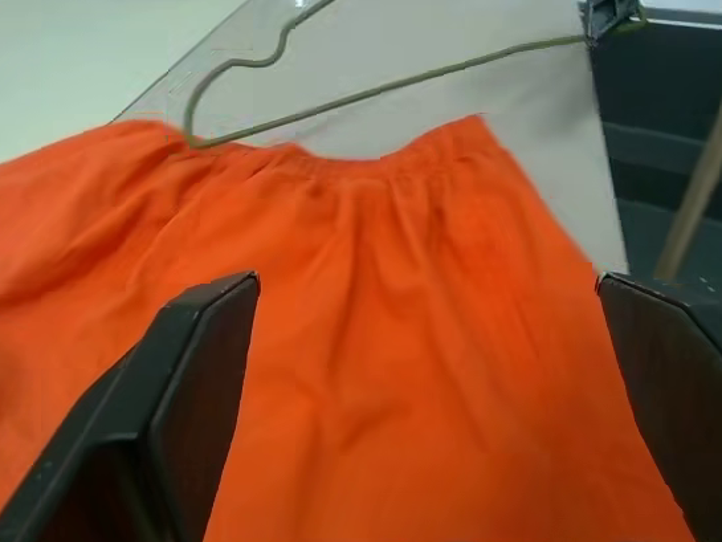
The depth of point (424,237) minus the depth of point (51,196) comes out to -39 mm.
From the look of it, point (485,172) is 289 mm from the camera.
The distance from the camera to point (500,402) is 192 mm.
